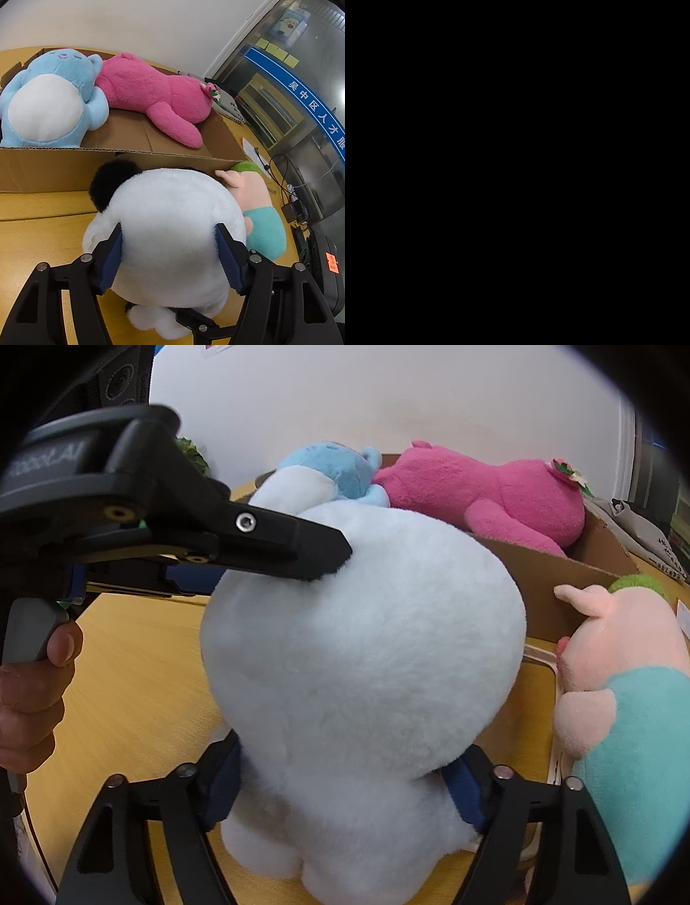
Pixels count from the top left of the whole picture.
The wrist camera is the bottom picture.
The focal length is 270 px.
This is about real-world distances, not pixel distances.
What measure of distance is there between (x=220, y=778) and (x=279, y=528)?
7.9 centimetres

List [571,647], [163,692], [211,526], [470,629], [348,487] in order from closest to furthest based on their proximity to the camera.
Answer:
1. [211,526]
2. [470,629]
3. [571,647]
4. [163,692]
5. [348,487]

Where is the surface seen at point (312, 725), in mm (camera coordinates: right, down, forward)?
(-10, 31, 79)

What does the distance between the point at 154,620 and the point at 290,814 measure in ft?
1.050

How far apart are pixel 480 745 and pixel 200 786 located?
6.03 inches

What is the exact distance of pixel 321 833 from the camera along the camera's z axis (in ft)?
0.237

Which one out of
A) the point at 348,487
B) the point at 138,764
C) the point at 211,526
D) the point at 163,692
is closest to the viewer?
the point at 211,526

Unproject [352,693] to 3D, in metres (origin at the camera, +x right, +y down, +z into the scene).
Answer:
(0.002, 0.020, 0.077)

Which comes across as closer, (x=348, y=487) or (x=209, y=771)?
(x=209, y=771)

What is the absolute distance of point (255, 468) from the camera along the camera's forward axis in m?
0.954

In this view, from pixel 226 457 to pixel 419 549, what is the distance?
4.071ft

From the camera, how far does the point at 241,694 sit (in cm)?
8.7

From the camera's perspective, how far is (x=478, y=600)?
0.079m

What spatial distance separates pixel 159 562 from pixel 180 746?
13.4 centimetres

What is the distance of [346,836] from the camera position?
7.0 centimetres

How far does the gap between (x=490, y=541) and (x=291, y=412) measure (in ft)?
3.204

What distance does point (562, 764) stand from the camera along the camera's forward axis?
0.378 feet

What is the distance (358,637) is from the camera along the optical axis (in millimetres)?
79

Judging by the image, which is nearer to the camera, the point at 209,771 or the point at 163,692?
the point at 209,771

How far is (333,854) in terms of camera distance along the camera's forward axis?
6.9cm

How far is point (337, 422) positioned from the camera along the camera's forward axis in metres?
0.742

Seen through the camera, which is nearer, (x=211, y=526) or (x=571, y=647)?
(x=211, y=526)

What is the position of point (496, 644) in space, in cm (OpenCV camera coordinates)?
(4.8, 0.6, 7.6)
